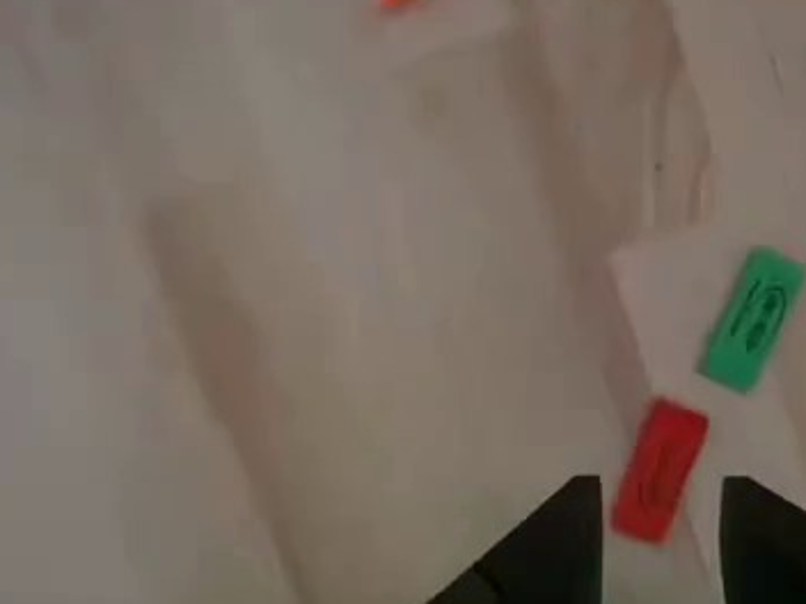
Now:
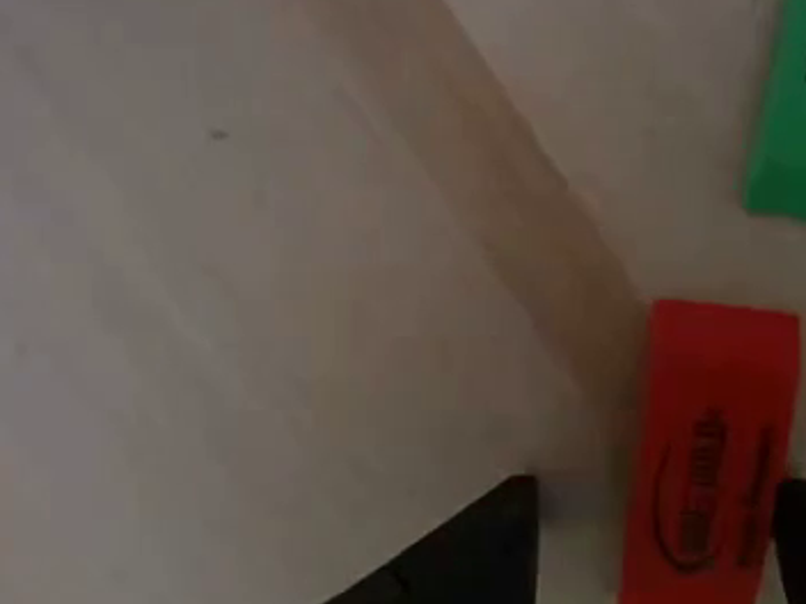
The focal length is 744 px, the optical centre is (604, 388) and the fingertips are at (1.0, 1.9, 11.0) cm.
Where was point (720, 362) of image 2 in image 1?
[682, 425]
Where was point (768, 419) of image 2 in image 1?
[692, 448]
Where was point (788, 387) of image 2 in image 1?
[701, 439]
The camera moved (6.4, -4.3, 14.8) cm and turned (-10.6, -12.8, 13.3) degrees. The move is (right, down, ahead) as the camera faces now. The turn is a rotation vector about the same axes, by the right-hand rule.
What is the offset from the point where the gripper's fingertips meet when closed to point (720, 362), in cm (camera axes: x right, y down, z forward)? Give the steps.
Same point in image 1: (682, 425)
Lens distortion: small
With the camera's turn undone = (682, 425) rotated by (10.6, 12.8, -13.3) degrees = (848, 245)
Parallax in x = 848 − 720 = 128 px
Pixels from centre = 848 − 604 = 244 px
Depth = (focal length × move right − pixels from centre × move ahead) / parallax = (744 × 6.4 − 244 × 14.8) / 128 = (4761.6 − 3611.2) / 128 = 1150.4 / 128 = 9.0 cm
Right of the camera = (x − centre x) × depth / focal length = (720 − 604) × 9.0 / 744 = 1.4 cm
Down from the camera = (y − centre y) × depth / focal length = (362 − 388) × 9.0 / 744 = -0.3 cm
From the fingertips = (right, down, depth) − fingertips = (1.4, -0.3, 9.0) − (1.0, 1.9, 11.0) = (0.4, -2.2, -2.0) cm
Is that point where the fingertips would close? no
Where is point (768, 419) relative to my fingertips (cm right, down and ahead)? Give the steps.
Same point in image 1: (692, 448)
Lens distortion: small
With the camera's turn undone = (692, 448) rotated by (10.6, 12.8, -13.3) degrees = (864, 267)
Parallax in y = 267 − 419 = -152 px
Pixels from centre = 267 − 388 = -121 px
Depth = (focal length × move down − pixels from centre × move ahead) / parallax = (744 × (-4.3) − (-121) × 14.8) / (-152) = (-3199.2 − (-1790.8)) / (-152) = -1408.4 / (-152) = 9.3 cm
Right of the camera = (x − centre x) × depth / focal length = (768 − 604) × 9.3 / 744 = 2.1 cm
Down from the camera = (y − centre y) × depth / focal length = (419 − 388) × 9.3 / 744 = 0.4 cm
From the fingertips = (right, down, depth) − fingertips = (2.1, 0.4, 9.3) − (1.0, 1.9, 11.0) = (1.1, -1.5, -1.7) cm
Is that point where the fingertips would close? no
